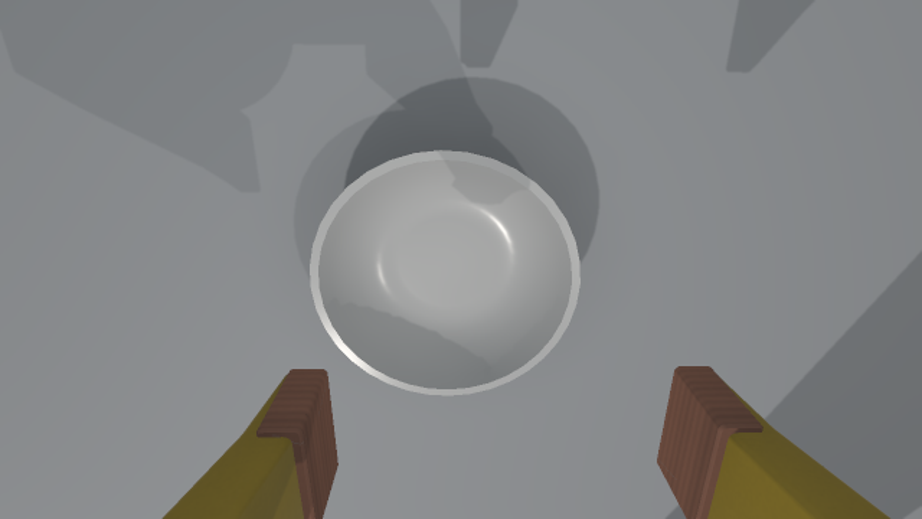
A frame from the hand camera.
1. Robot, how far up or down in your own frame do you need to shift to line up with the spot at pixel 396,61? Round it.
Up 3 inches.
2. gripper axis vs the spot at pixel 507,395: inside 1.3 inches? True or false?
False.
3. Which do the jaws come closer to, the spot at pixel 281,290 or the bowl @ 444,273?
The bowl @ 444,273.
